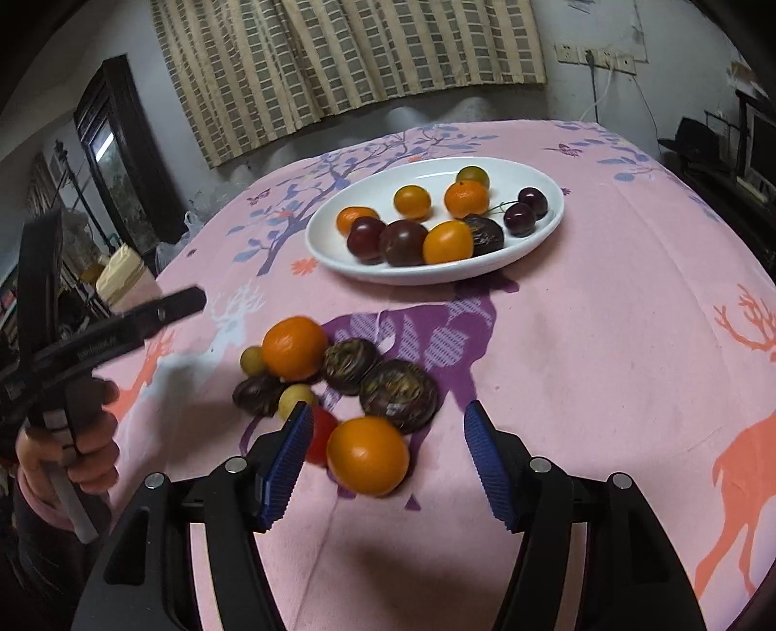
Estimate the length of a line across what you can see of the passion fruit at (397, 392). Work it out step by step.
Actual span ≈ 4.1 cm
Edges: (367, 376), (435, 413)
Apparent span = √((435 − 367)² + (413 − 376)²) = 77 px
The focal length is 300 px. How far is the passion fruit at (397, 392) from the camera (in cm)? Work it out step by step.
Depth = focal length × actual span ÷ apparent span = 300 × 4.1 ÷ 77 = 16.0 cm
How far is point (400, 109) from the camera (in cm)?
87.4
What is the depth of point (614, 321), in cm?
15.3
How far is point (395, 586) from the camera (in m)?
0.10
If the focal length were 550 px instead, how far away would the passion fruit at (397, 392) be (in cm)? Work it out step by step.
Depth = focal length × actual span ÷ apparent span = 550 × 4.1 ÷ 77 = 29.3 cm
